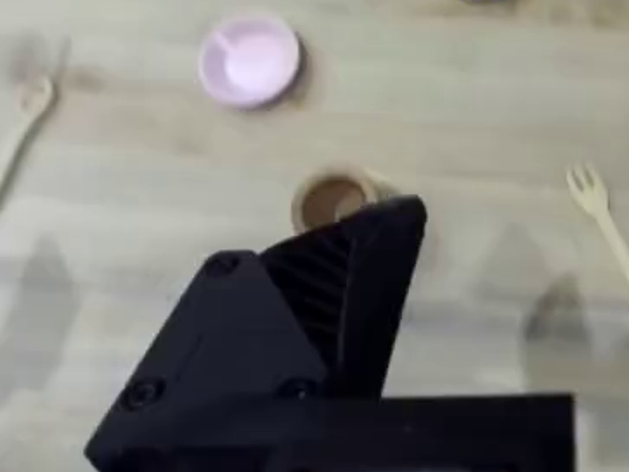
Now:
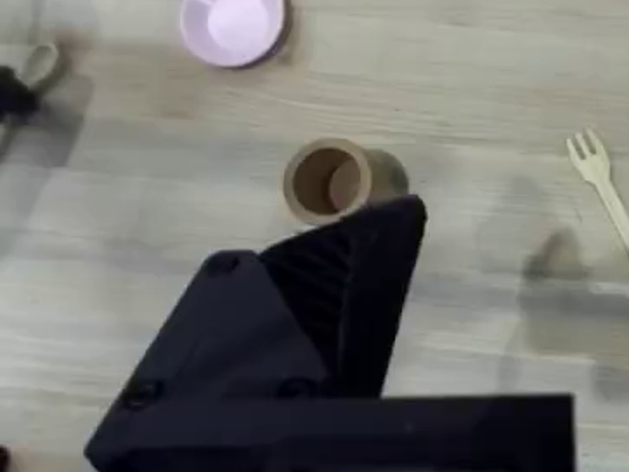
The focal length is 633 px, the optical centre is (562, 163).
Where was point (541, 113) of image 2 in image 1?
[542, 149]
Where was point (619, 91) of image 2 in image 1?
[616, 129]
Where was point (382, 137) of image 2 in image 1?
[388, 172]
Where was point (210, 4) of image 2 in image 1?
[230, 48]
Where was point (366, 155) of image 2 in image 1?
[373, 185]
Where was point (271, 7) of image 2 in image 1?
[287, 52]
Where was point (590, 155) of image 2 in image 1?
[588, 187]
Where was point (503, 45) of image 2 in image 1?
[506, 87]
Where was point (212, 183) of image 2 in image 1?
[220, 215]
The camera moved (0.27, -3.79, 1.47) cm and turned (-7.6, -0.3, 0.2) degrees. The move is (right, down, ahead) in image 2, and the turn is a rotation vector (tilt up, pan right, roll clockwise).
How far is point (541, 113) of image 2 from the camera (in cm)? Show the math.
Same point in image 1: (542, 149)
Lens distortion: small
Without the rotation = (542, 149) rotated by (7.6, 0.3, -0.2) degrees = (545, 64)
Disparity in y = 64 − 113 = -49 px
Pixels from centre = 64 − 163 = -99 px
Depth = (focal length × move down − pixels from centre × move ahead) ÷ disparity = (633 × (-3.79) − (-99) × 1.47) ÷ (-49) = (-2399.07 − (-145.53)) ÷ (-49) = -2253.54 ÷ (-49) = 46.0 cm
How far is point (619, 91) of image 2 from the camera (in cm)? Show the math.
Same point in image 1: (616, 129)
Lens distortion: small
Without the rotation = (616, 129) rotated by (7.6, 0.3, -0.2) degrees = (620, 43)
Disparity in y = 43 − 91 = -48 px
Pixels from centre = 43 − 163 = -120 px
Depth = (focal length × move down − pixels from centre × move ahead) ÷ disparity = (633 × (-3.79) − (-120) × 1.47) ÷ (-48) = (-2399.07 − (-176.4)) ÷ (-48) = -2222.67 ÷ (-48) = 46.3 cm
